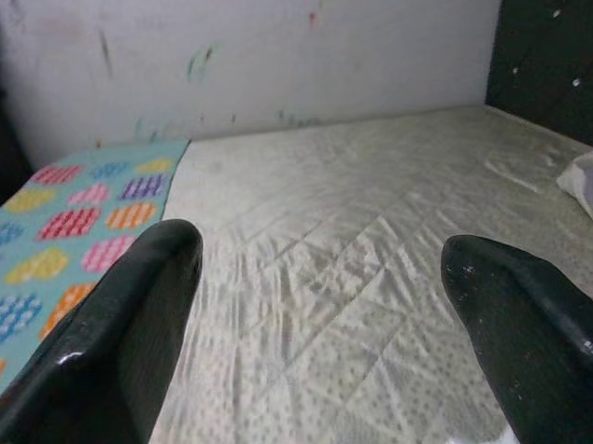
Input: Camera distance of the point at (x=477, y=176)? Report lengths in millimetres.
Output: 1034 millimetres.
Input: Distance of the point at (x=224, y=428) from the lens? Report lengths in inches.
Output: 19.2 inches.
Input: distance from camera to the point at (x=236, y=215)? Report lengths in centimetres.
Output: 94.9 centimetres.
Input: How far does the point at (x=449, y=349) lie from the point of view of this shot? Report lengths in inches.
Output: 21.9 inches.
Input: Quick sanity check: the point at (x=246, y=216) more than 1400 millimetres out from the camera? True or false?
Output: False.
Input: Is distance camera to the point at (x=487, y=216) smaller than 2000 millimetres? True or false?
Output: True.
